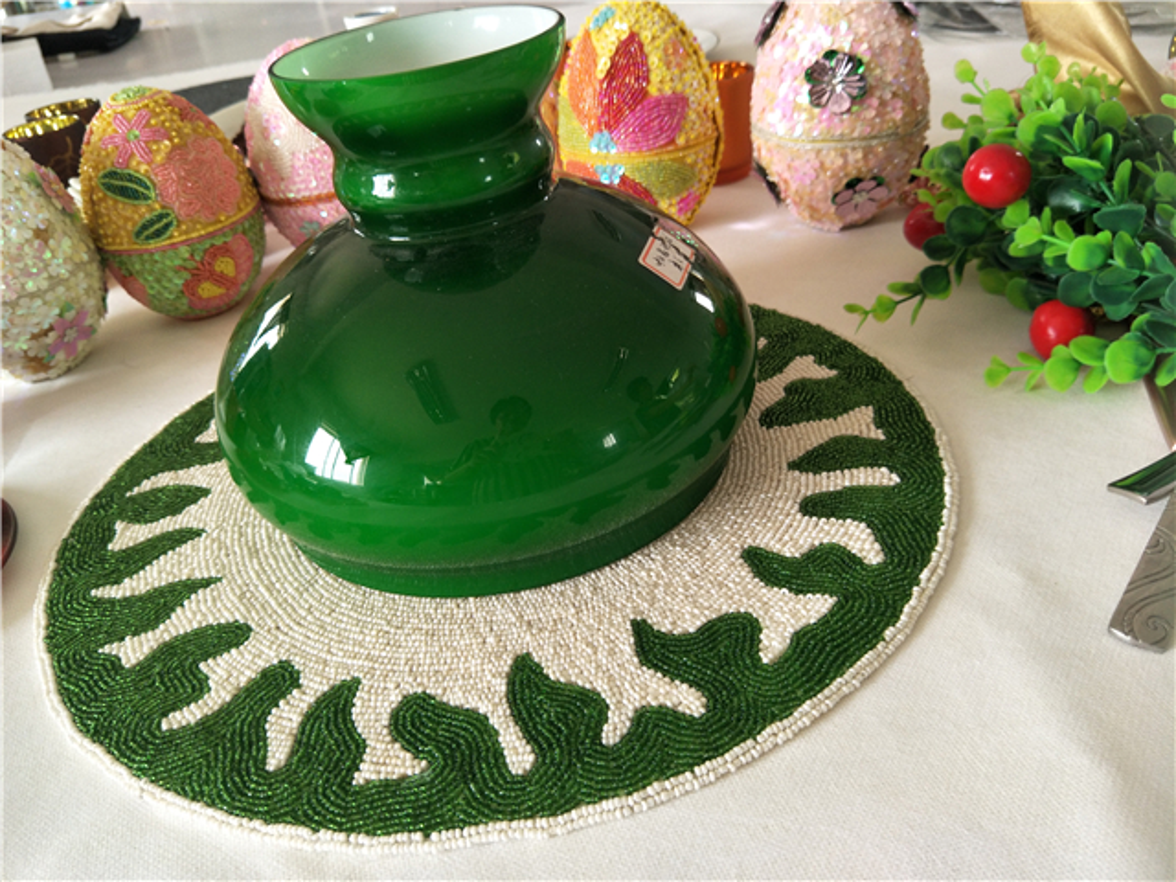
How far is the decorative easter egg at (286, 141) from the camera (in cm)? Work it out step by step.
Endpoints: (269, 52), (305, 241)
Actual size: about 12.5 cm
Size in the image = sqrt((305 - 269)^2 + (241 - 52)^2) = 192 px
Focal length: about 820 px
Depth = focal length * actual size / size in the image = 820 * 12.5 / 192 = 53.4 cm
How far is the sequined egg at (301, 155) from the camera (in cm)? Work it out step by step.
Endpoints: (269, 52), (307, 239)
Actual size: about 12.4 cm
Size in the image = sqrt((307 - 269)^2 + (239 - 52)^2) = 191 px
Depth = focal length * actual size / size in the image = 820 * 12.4 / 191 = 53.2 cm
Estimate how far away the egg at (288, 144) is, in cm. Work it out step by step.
Endpoints: (269, 52), (307, 239)
Actual size: about 12.4 cm
Size in the image = sqrt((307 - 269)^2 + (239 - 52)^2) = 191 px
Depth = focal length * actual size / size in the image = 820 * 12.4 / 191 = 53.2 cm
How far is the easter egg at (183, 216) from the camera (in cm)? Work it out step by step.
Endpoints: (171, 91), (171, 317)
Actual size: about 14.1 cm
Size in the image = 317 - 91 = 226 px
Depth = focal length * actual size / size in the image = 820 * 14.1 / 226 = 51.2 cm
